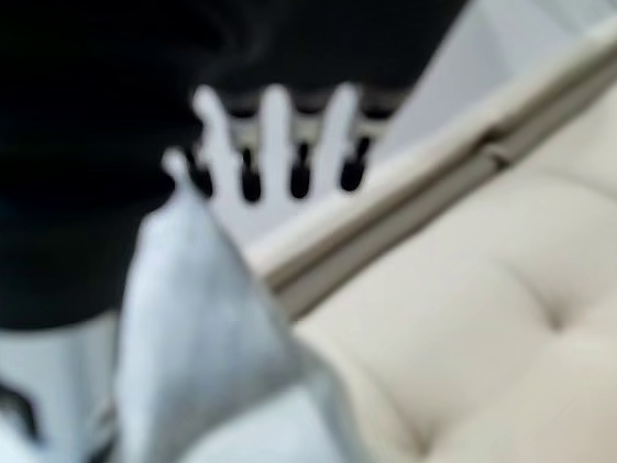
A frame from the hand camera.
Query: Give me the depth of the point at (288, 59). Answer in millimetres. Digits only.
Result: 85
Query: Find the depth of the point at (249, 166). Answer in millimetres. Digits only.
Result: 175
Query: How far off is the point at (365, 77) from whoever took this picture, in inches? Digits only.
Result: 3.9
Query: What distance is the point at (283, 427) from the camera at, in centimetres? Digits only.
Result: 11.7
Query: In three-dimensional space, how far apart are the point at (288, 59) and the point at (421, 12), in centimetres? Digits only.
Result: 3.1
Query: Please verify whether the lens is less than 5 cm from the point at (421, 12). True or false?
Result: False
